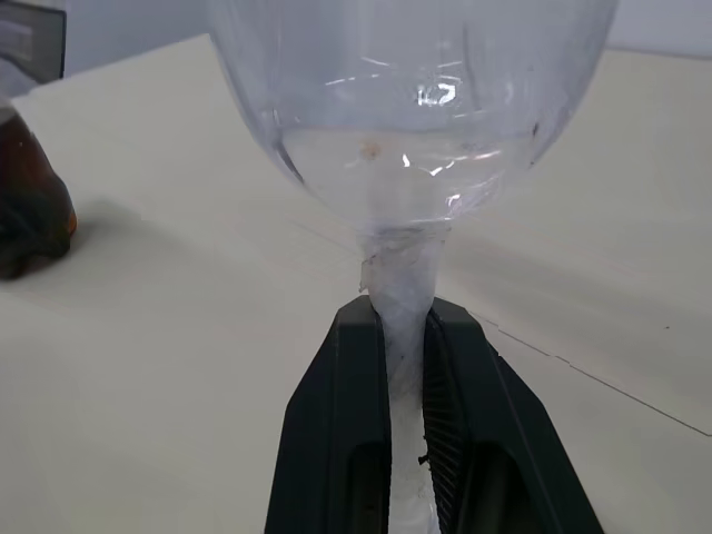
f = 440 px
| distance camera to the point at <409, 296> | 82 mm |
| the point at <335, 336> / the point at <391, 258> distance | 18 mm |
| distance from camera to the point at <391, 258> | 81 mm |
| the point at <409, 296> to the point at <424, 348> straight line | 10 mm |
